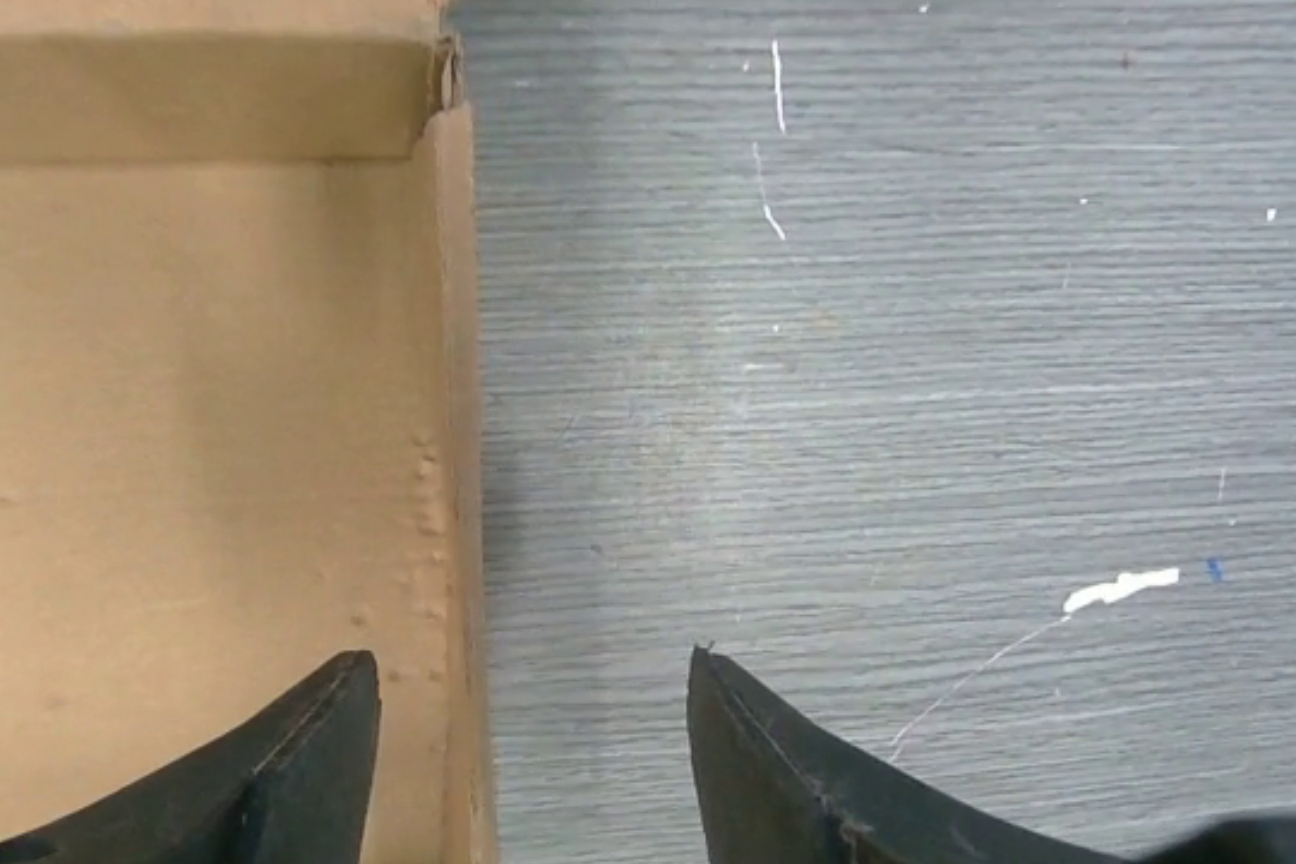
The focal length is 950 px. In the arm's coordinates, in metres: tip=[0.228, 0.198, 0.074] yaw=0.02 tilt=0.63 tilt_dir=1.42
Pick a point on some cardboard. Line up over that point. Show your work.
Cardboard: at (133, 274)
Where the gripper would land: (493, 562)
Offset right in the image ≈ -0.072 m
Offset up in the image ≈ 0.061 m
Image right, in the arm's axes = (cos(yaw), sin(yaw)) = (cos(0.02), sin(0.02)) = (1.000, 0.020)
Image up, in the arm's axes = (-sin(yaw), cos(yaw)) = (-0.020, 1.000)
Move = offset right × image right + offset up × image up = -0.072 × (1.000, 0.020) + 0.061 × (-0.020, 1.000) = (-0.073, 0.060) m
Goal = tip + move = (0.228, 0.198) + (-0.073, 0.060) = (0.155, 0.258) m
Distance to move = √((-0.073)² + 0.060²) = 0.094 m
Lined up before moving (within 0.02 m)? 0.094 ≥ 0.02, so no
